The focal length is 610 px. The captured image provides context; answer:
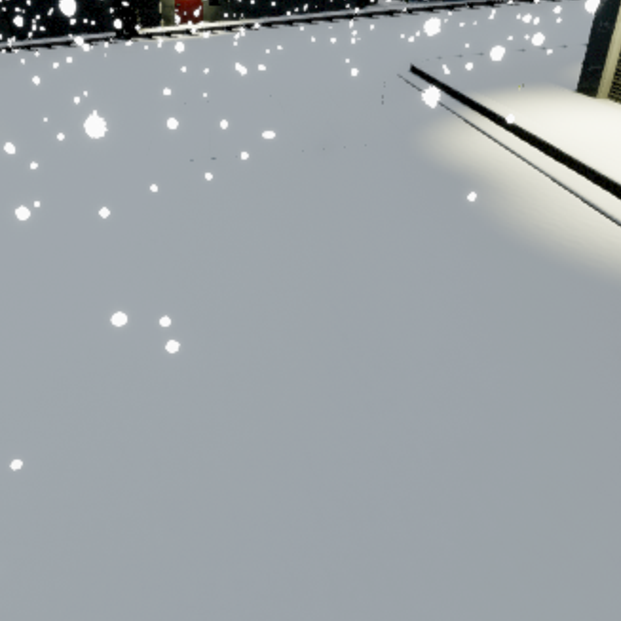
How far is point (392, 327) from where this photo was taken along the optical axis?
7.02 metres

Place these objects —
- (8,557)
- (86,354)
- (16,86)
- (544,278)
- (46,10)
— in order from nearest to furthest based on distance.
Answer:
1. (8,557)
2. (86,354)
3. (544,278)
4. (16,86)
5. (46,10)

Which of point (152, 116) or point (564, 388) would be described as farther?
point (152, 116)

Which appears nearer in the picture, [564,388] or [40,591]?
[40,591]

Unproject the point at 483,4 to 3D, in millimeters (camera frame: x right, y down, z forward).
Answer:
(8422, -15210, 35586)

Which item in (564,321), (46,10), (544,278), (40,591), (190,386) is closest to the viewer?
(40,591)

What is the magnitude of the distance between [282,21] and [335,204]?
2707 cm

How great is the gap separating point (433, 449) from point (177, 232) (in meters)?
5.94

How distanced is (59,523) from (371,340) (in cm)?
377

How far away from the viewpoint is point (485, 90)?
1649 cm

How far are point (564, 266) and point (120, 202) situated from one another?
285 inches

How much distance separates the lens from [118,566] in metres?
3.99

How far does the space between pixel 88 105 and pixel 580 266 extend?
1577cm

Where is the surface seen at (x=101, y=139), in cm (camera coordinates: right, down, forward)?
(-519, -412, 1512)

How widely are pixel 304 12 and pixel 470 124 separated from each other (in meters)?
25.2

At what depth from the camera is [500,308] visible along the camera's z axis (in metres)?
7.38

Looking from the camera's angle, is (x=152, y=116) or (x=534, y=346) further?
(x=152, y=116)

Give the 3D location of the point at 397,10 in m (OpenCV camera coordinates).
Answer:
(4.11, -15.02, 34.99)

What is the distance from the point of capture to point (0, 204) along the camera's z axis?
36.5ft

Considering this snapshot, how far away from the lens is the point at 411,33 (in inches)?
1130

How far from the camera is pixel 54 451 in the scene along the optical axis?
16.6 ft

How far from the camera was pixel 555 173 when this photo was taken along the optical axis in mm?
11303

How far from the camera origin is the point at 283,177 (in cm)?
1194
